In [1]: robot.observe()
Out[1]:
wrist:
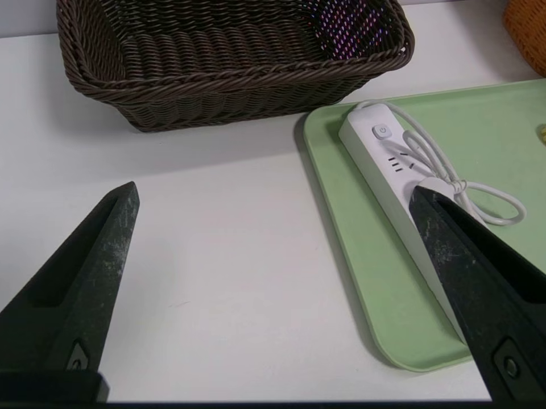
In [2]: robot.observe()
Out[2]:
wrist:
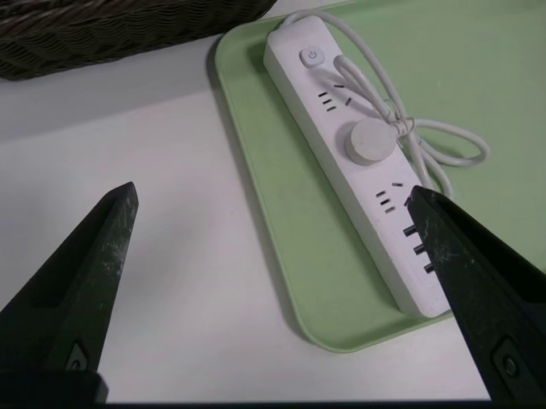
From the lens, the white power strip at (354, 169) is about 26 centimeters away.
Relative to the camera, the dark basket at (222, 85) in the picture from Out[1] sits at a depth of 28 centimeters.
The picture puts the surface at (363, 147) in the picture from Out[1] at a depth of 36 centimeters.
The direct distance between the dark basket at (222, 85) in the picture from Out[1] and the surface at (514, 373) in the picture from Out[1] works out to 26 centimeters.
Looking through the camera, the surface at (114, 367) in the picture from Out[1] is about 27 centimeters away.
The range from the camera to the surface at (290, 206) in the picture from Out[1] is 36 centimeters.
